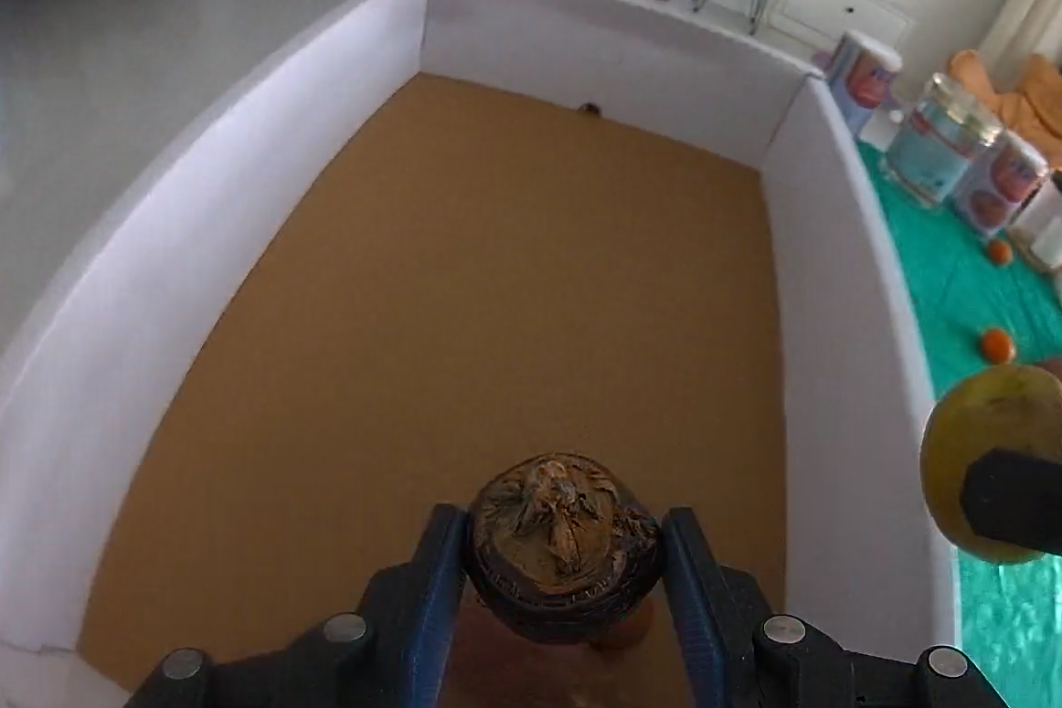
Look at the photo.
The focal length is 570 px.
can you tell me if the jar @ (939, 151) is down or up from the white box @ (843, 283) in the picture? Return JSON. Answer: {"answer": "up"}
Which lateral direction should the jar @ (939, 151) be displaced in so that it is horizontally centred in the frame, the camera remaining stationary? Return JSON. Answer: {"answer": "left"}
So to get the white box @ (843, 283) to the jar @ (939, 151), are we moving it closer to the camera or farther from the camera? Return JSON. Answer: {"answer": "farther"}
Using the sweet potato @ (578, 704) as the baseline, is the jar @ (939, 151) closer to the camera or farther from it? Return JSON. Answer: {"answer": "farther"}
In comparison to the sweet potato @ (578, 704), how is the dark brown wrinkled fruit @ (559, 548) placed relative to the camera: farther or closer? Return JSON. Answer: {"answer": "closer"}
